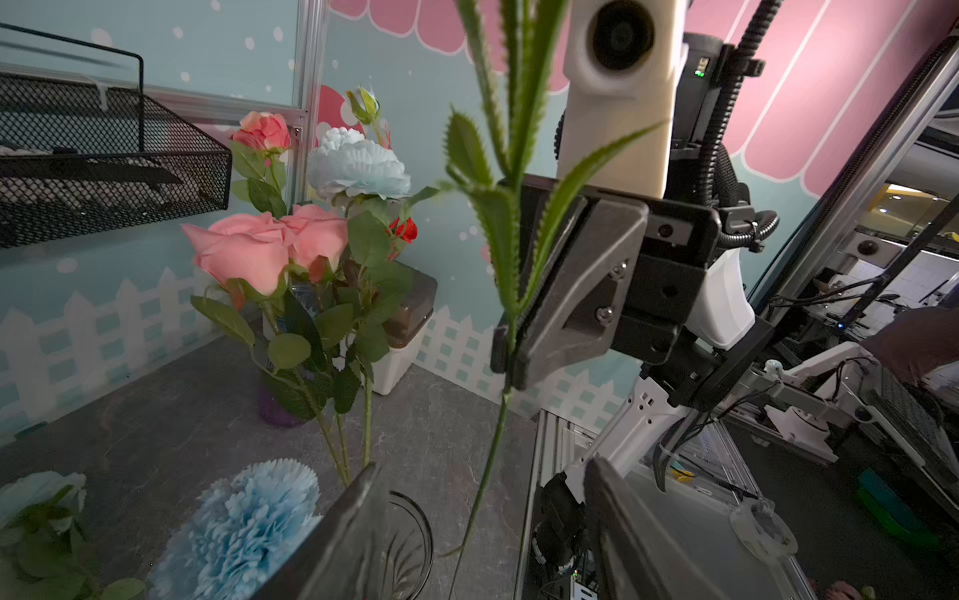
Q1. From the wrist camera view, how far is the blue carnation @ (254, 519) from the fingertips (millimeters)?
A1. The blue carnation @ (254, 519) is 137 mm away.

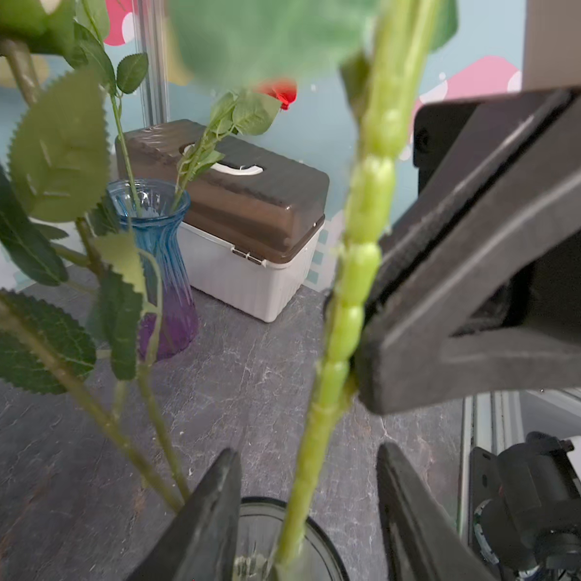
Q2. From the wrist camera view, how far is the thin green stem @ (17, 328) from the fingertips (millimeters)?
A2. The thin green stem @ (17, 328) is 95 mm away.

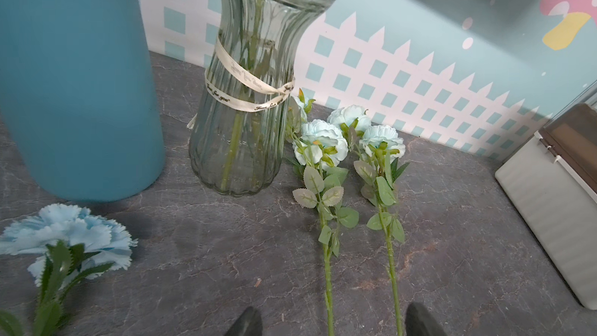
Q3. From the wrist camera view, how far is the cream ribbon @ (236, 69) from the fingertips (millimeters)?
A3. The cream ribbon @ (236, 69) is 179 mm away.

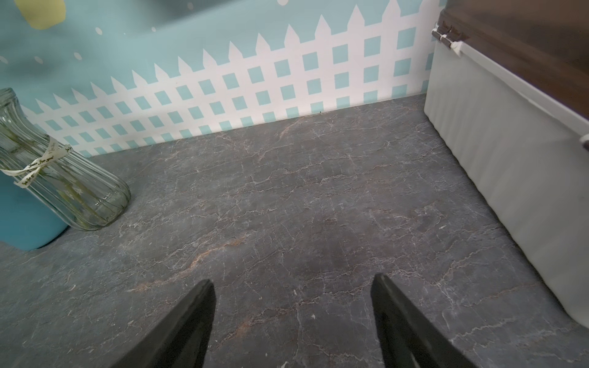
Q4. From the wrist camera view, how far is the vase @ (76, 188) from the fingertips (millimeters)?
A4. The vase @ (76, 188) is 434 mm away.

